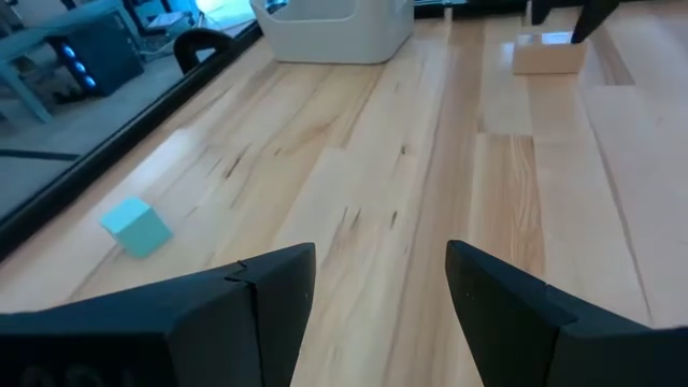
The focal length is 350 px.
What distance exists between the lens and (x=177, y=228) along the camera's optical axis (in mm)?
277

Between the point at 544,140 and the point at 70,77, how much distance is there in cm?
349.8

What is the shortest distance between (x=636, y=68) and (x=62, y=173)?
0.56 meters

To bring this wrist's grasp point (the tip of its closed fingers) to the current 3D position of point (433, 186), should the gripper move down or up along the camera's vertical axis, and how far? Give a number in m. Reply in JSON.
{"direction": "up", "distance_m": 0.027}

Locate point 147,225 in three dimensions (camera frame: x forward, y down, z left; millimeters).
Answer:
(256, 21, 148)

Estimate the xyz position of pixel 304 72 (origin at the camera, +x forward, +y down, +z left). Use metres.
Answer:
(0.449, -0.161, 0.055)

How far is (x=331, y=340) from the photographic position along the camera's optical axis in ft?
0.62

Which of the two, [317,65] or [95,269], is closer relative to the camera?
[95,269]

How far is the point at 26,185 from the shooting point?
1945 mm

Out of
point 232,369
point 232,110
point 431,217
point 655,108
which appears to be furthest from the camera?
point 232,110

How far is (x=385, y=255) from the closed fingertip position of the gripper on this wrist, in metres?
0.12

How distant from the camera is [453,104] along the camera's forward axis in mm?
335

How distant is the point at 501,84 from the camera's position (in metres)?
0.35

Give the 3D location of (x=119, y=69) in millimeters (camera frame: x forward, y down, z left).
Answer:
(2739, -1014, 1808)

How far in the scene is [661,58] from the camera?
0.33 m

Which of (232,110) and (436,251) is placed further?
(232,110)

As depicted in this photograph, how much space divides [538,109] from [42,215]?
454 mm

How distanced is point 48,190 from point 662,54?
59.9 centimetres

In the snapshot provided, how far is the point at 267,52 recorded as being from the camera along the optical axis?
527 mm

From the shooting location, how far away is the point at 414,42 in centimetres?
45.9

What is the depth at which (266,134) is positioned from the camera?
0.36 meters

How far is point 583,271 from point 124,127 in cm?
44.7

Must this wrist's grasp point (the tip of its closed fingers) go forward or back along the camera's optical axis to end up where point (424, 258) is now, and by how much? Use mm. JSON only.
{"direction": "forward", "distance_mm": 107}

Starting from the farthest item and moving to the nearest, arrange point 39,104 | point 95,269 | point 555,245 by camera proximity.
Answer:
point 39,104 → point 95,269 → point 555,245

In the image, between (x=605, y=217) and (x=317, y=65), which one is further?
(x=317, y=65)

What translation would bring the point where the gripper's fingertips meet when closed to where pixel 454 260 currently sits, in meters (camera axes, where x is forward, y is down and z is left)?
(-0.012, -0.001, -0.020)

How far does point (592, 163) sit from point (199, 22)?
3.90 metres
